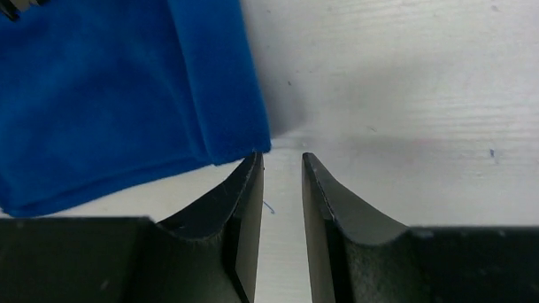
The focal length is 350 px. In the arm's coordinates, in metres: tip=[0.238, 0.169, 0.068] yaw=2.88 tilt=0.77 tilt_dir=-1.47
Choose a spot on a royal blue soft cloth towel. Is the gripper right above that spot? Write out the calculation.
Royal blue soft cloth towel: at (127, 86)
Spot straight below the gripper: (315, 133)
Error right in the picture ≈ -0.119 m
Error up in the picture ≈ 0.026 m
Picture right, in the arm's axes = (cos(yaw), sin(yaw)) = (cos(2.88), sin(2.88)) = (-0.966, 0.259)
Picture up, in the arm's axes = (-sin(yaw), cos(yaw)) = (-0.259, -0.966)
Move = error right · picture right + error up · picture up = -0.119 · (-0.966, 0.259) + 0.026 · (-0.259, -0.966) = (0.108, -0.056) m
New position = tip + move = (0.238, 0.169) + (0.108, -0.056) = (0.346, 0.113) m
Distance to move = √(0.108² + (-0.056)²) = 0.122 m
Lined up (within 0.02 m)? 0.122 ≥ 0.02, so no
